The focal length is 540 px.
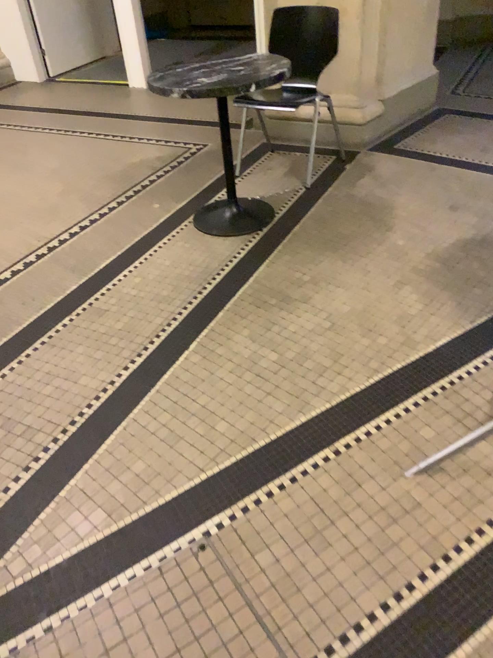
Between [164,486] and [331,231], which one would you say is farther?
[331,231]

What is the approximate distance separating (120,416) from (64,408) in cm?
21

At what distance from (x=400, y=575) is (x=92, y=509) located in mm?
814

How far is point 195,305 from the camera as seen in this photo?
7.32 feet

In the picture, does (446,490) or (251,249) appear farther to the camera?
(251,249)

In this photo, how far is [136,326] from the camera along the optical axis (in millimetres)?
2150

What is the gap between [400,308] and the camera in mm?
2104

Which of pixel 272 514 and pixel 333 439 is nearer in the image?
pixel 272 514

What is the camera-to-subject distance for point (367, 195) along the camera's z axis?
294cm

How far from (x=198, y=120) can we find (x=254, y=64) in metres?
1.90

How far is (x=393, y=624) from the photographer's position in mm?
1192

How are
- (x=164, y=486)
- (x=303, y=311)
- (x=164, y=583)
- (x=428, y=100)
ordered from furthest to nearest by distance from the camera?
(x=428, y=100) > (x=303, y=311) > (x=164, y=486) > (x=164, y=583)

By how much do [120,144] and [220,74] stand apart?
1819 millimetres

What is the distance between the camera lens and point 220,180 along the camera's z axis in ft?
10.6

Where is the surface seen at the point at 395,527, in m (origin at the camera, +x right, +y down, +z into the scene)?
(0.38, 0.52, 1.38)

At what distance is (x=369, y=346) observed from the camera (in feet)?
6.35

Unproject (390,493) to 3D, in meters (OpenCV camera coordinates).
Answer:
(0.39, 0.46, 1.46)

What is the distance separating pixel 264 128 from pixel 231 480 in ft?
9.55

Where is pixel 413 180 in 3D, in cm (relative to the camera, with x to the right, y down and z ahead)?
(94, -80, 305)

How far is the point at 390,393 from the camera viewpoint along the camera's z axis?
175 centimetres

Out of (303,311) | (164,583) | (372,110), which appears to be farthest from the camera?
(372,110)

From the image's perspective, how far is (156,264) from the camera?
99.3 inches

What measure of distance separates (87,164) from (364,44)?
1.94 m
